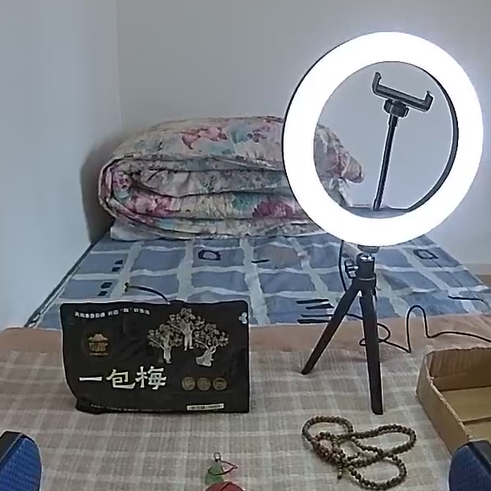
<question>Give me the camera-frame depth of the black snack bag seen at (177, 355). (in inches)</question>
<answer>24.1 in</answer>
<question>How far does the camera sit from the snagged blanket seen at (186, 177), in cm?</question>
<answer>135.5 cm</answer>
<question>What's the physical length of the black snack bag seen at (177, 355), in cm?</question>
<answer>23.6 cm</answer>
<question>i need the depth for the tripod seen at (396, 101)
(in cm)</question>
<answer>50.8 cm</answer>
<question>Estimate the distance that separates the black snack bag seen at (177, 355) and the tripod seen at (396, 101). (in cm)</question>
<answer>40.0 cm</answer>
